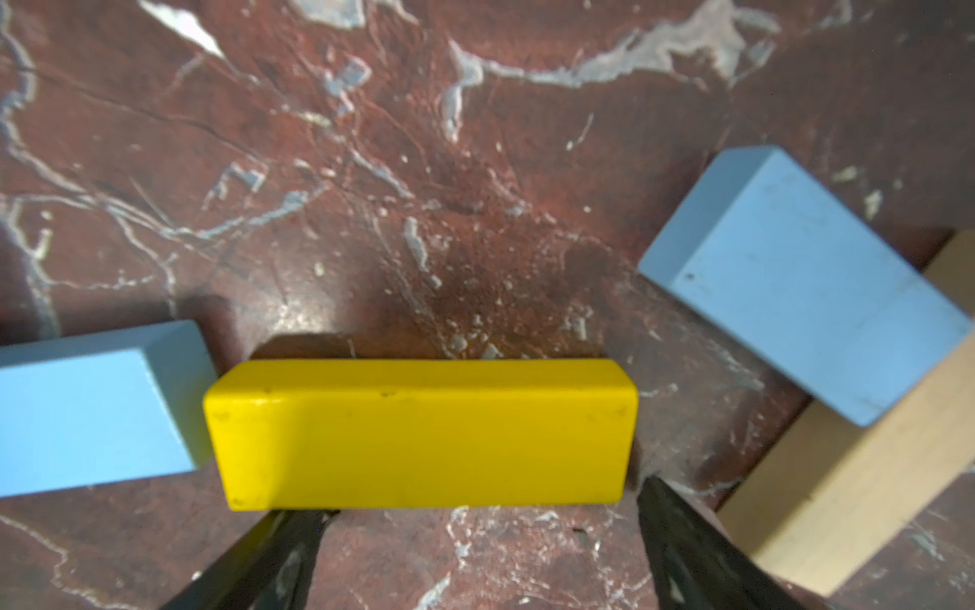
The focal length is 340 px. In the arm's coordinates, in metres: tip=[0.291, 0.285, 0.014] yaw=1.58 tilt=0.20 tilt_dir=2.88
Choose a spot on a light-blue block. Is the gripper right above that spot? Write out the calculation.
Light-blue block: at (767, 257)
Where the gripper would land: (481, 486)
Error right in the image ≈ 0.053 m
Error up in the image ≈ 0.065 m
Image right, in the arm's axes = (cos(yaw), sin(yaw)) = (cos(1.58), sin(1.58)) = (-0.009, 1.000)
Image up, in the arm's axes = (-sin(yaw), cos(yaw)) = (-1.000, -0.009)
Move = error right × image right + error up × image up = 0.053 × (-0.009, 1.000) + 0.065 × (-1.000, -0.009) = (-0.065, 0.052) m
Goal = tip + move = (0.291, 0.285) + (-0.065, 0.052) = (0.226, 0.337) m
Distance to move = √((-0.065)² + 0.052²) = 0.083 m
Lined up (within 0.02 m)? 0.083 ≥ 0.02, so no
